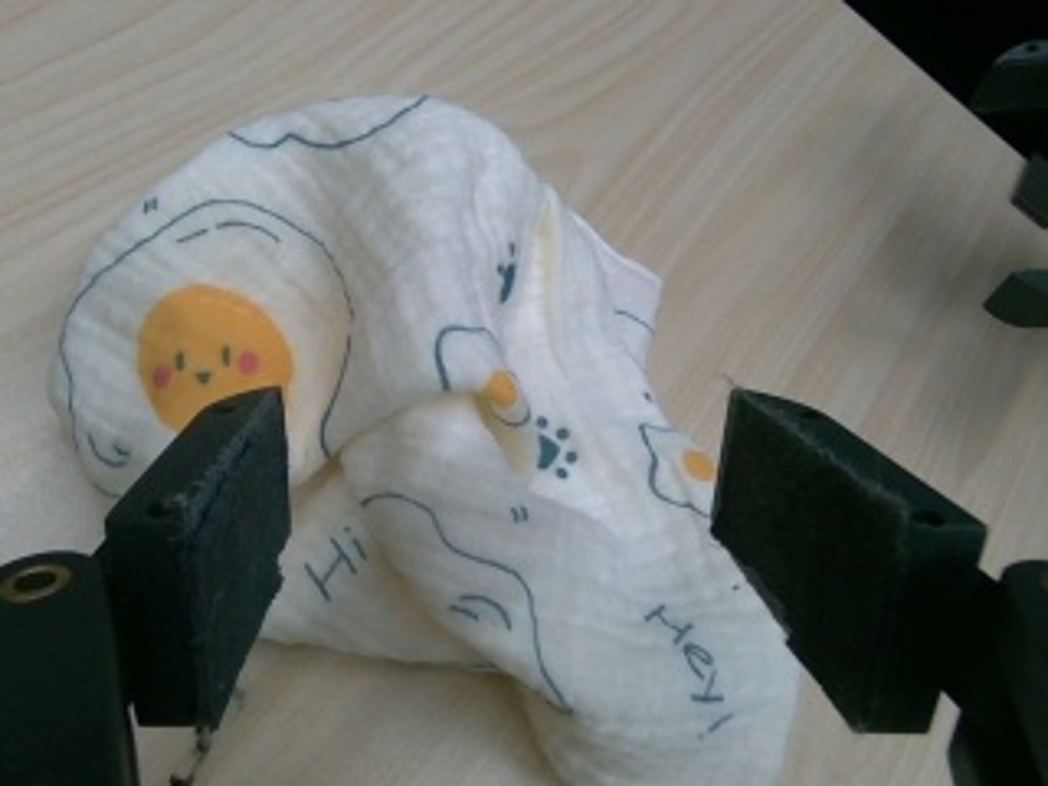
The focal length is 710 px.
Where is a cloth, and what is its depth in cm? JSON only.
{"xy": [437, 430], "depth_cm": 13.5}
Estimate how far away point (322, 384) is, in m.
0.151
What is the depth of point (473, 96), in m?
0.245
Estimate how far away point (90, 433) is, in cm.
14.1
